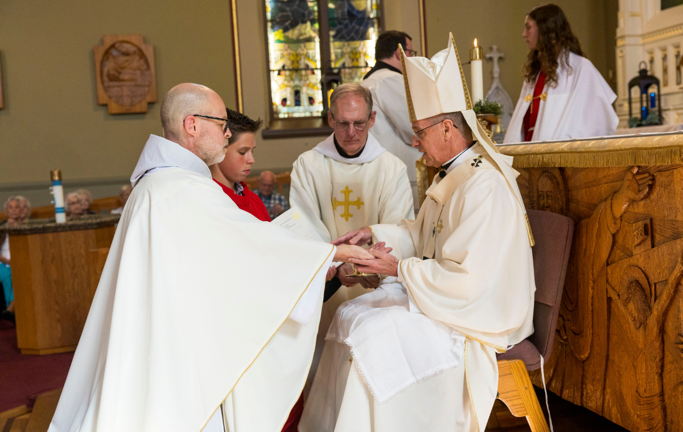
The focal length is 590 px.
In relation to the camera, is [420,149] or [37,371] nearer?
[420,149]

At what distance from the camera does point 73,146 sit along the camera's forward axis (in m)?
7.95

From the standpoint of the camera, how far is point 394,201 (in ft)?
11.2

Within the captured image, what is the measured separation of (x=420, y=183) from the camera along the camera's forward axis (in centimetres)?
384

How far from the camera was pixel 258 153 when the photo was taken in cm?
820

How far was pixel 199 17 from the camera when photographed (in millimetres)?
7988

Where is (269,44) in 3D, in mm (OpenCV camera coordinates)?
(-1043, -2477, 8578)

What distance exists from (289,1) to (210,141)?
6.92 meters

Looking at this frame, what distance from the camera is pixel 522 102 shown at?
4105 millimetres

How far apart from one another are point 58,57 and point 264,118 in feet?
9.17

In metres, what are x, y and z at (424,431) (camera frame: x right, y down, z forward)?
(0.31, 0.81, 2.23)

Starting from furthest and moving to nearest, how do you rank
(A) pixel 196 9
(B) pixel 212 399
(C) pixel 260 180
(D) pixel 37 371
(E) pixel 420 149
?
(A) pixel 196 9
(C) pixel 260 180
(D) pixel 37 371
(E) pixel 420 149
(B) pixel 212 399

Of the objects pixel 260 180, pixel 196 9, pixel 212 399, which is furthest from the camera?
pixel 196 9

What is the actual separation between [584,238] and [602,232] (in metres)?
0.12

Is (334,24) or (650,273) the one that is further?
(334,24)

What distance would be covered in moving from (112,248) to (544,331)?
66.5 inches

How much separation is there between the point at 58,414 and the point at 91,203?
5162 mm

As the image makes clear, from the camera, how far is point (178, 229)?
2.01 meters

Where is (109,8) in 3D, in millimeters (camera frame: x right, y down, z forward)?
(-3054, -2725, 7801)

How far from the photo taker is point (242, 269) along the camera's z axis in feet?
6.79

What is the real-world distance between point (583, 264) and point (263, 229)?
1.35 metres

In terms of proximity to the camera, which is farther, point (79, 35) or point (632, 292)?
point (79, 35)

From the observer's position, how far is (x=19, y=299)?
4934 mm
